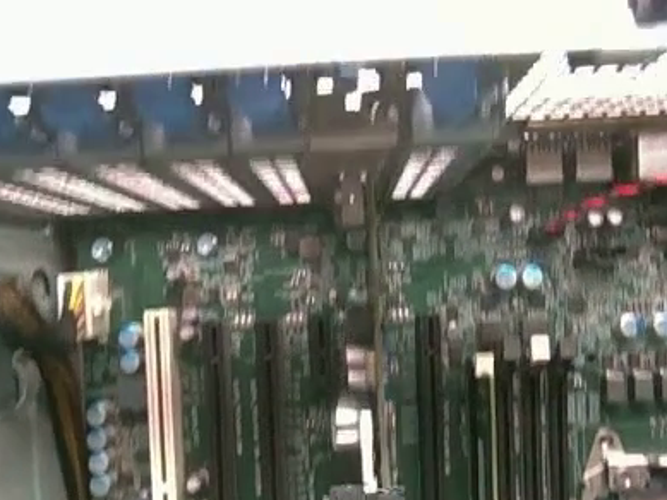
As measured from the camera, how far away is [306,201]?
0.25 meters

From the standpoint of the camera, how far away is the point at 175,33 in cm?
11.5

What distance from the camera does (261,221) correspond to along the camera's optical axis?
0.866 ft

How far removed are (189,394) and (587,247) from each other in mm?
163

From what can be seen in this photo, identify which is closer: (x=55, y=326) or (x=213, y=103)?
(x=213, y=103)

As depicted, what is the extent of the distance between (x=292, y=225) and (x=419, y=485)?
4.40 inches

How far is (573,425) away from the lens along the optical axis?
25.6 centimetres

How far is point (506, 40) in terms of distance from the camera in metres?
0.11

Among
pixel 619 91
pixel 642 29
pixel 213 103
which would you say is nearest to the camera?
pixel 642 29

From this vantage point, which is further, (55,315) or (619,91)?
(55,315)

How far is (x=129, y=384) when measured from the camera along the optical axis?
25.6 cm

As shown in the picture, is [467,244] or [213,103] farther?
[467,244]

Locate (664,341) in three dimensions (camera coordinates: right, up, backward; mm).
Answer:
(126, -35, -256)

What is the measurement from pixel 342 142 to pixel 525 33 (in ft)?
0.17

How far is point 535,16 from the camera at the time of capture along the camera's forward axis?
4.49 inches

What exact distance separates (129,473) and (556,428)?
16.6cm

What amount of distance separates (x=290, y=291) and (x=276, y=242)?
0.02 m

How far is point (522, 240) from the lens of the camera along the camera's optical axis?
0.855ft

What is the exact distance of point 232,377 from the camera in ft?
0.85

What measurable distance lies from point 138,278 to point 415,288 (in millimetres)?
108

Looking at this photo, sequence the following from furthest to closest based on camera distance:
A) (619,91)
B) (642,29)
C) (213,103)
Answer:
1. (619,91)
2. (213,103)
3. (642,29)

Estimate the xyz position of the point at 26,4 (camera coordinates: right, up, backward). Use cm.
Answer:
(-5.2, 4.1, -11.6)

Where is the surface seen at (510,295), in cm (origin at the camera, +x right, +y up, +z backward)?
(6.8, -1.8, -25.9)
